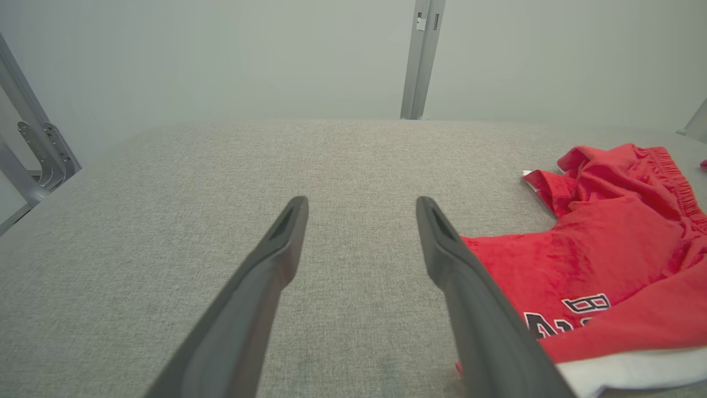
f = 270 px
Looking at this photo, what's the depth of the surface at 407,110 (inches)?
Looks like 29.8 inches.
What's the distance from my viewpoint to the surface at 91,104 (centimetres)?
Close to 67.4 centimetres.
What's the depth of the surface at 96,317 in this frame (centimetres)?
17.0 centimetres from the camera.
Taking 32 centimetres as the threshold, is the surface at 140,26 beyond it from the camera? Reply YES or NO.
YES
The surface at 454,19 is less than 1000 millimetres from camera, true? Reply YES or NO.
YES
